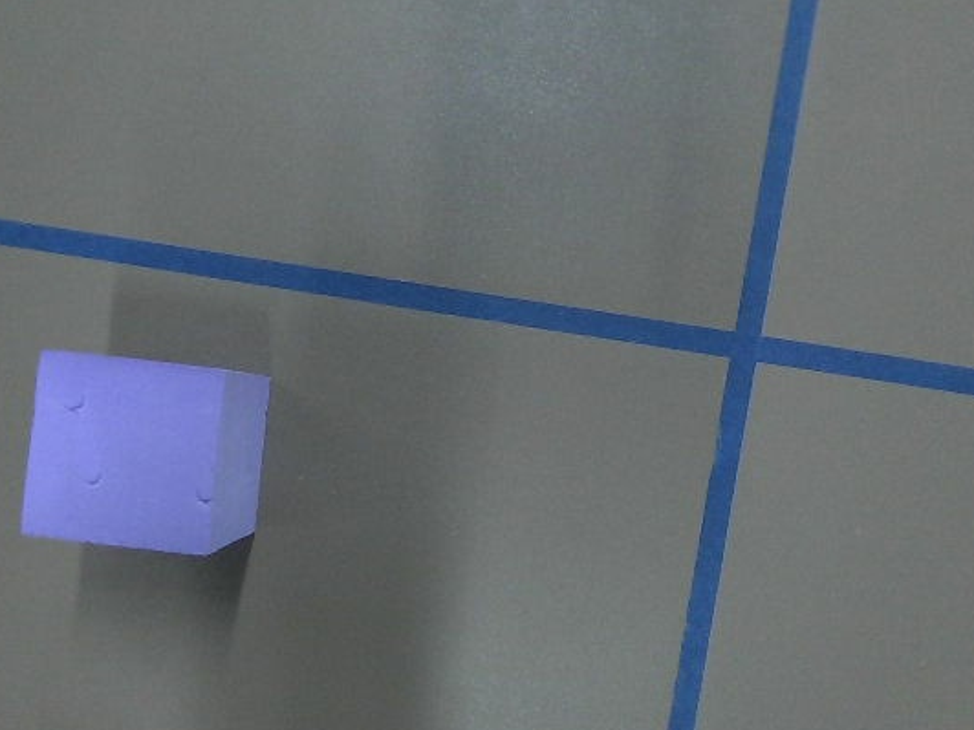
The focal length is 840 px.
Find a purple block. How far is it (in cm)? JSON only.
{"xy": [145, 454], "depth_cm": 27.2}
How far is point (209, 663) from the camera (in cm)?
33.5
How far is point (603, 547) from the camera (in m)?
0.33
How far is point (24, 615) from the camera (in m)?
0.34
